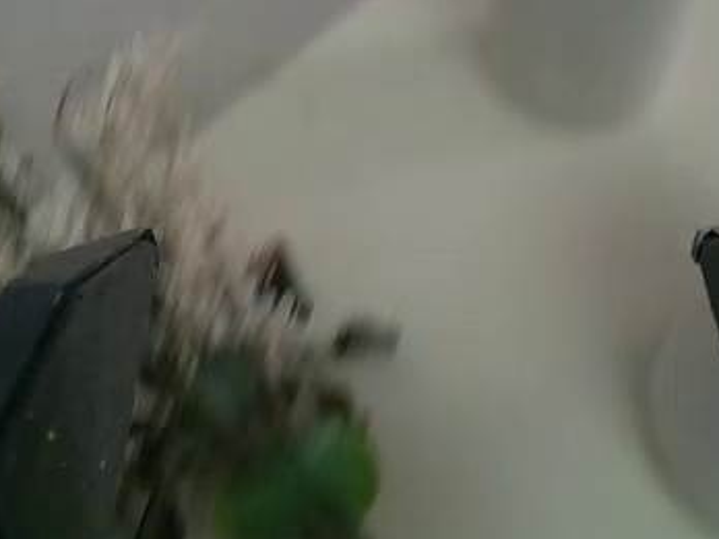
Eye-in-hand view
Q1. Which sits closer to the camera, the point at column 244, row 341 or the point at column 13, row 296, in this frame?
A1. the point at column 13, row 296

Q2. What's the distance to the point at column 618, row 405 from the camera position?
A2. about 24.6cm

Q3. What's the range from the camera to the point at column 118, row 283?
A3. about 8.9cm

